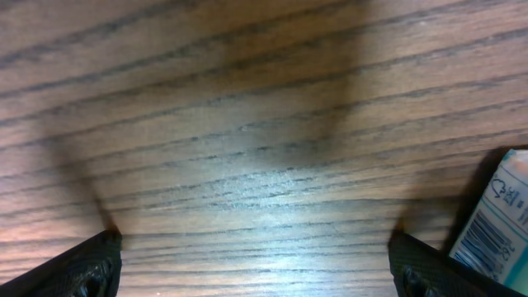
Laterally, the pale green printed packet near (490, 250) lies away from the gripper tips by 6.7 cm to the right.
